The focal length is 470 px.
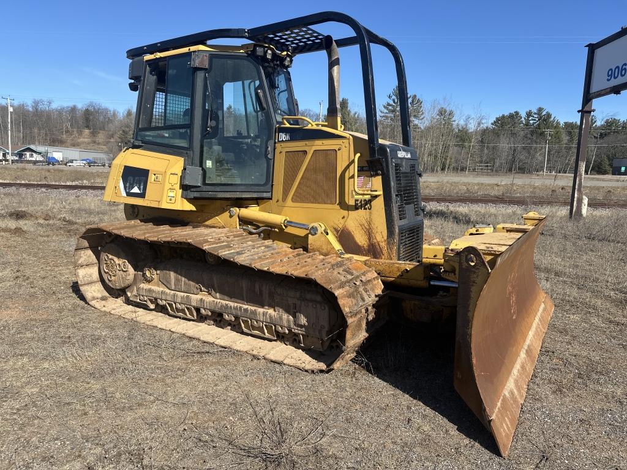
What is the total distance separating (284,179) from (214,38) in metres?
1.81

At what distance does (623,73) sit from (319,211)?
9.85 meters

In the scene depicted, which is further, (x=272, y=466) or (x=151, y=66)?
(x=151, y=66)

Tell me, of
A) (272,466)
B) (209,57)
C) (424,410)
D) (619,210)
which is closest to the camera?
(272,466)

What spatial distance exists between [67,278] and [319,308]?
5017mm

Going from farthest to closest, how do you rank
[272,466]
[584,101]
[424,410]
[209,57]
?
[584,101]
[209,57]
[424,410]
[272,466]

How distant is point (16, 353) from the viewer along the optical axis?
4609 mm

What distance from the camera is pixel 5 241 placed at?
33.2ft

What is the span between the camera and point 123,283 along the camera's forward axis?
602cm

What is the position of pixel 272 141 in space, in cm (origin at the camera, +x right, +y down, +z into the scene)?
(-48, -108, 538)

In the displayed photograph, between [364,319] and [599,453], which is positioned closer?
[599,453]

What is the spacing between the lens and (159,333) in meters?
5.28

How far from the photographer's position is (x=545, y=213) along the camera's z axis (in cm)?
1455

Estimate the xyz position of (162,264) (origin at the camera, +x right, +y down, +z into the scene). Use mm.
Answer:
(-1857, 365, 5723)

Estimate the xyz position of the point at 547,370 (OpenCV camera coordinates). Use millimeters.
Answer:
(2240, 1297, 4449)

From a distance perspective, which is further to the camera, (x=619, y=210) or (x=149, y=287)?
(x=619, y=210)

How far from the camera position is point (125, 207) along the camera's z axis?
6812mm

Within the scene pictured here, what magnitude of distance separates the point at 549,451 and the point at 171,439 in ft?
8.53

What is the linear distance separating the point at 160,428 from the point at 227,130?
3.27 meters

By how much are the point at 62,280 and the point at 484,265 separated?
659 centimetres

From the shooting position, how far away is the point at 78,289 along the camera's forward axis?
6.91 metres

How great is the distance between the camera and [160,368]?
14.3ft

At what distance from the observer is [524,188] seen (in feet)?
94.3
